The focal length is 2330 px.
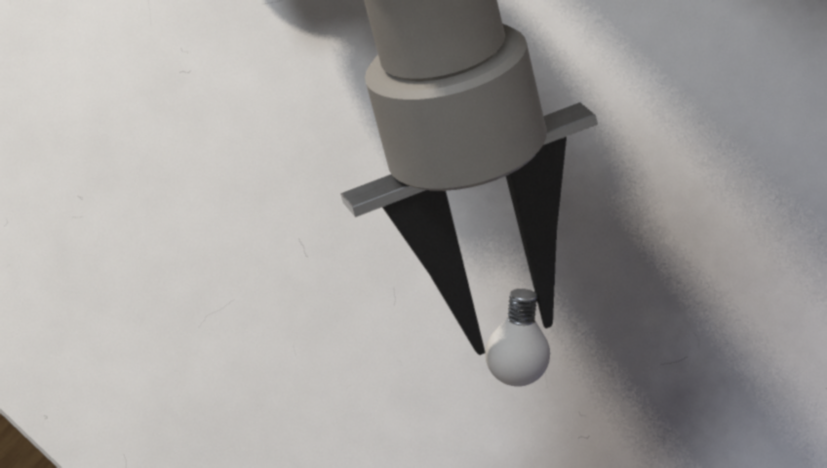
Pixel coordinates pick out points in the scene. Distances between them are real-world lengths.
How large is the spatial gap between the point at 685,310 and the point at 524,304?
0.262 m

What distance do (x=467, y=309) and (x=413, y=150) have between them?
0.102 meters

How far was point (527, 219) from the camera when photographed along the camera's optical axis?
3.655 ft

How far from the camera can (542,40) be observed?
1404mm

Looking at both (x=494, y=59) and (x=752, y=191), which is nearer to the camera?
(x=494, y=59)

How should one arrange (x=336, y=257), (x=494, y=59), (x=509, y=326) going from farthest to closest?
(x=336, y=257) → (x=509, y=326) → (x=494, y=59)

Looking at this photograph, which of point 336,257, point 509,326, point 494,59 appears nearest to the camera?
point 494,59

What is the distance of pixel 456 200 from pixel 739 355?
0.189 metres

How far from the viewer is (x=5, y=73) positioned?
1397mm

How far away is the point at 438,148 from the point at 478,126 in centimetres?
2.1

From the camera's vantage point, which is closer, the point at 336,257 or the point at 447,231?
the point at 447,231

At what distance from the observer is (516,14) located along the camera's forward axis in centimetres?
140.8

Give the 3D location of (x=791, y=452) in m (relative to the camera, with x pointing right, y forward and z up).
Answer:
(0.219, 1.354, -0.127)

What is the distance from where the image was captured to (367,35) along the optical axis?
1.404 metres

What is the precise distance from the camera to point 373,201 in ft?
3.534

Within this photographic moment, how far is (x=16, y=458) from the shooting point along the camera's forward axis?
2.114 metres

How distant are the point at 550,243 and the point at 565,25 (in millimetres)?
311

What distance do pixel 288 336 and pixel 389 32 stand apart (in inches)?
14.27

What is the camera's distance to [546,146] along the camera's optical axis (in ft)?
3.612

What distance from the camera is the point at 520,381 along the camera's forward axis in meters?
1.138

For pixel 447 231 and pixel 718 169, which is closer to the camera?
pixel 447 231

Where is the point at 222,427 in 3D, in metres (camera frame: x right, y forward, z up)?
(-0.111, 1.354, -0.112)

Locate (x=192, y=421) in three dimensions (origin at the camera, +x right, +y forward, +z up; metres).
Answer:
(-0.128, 1.355, -0.109)
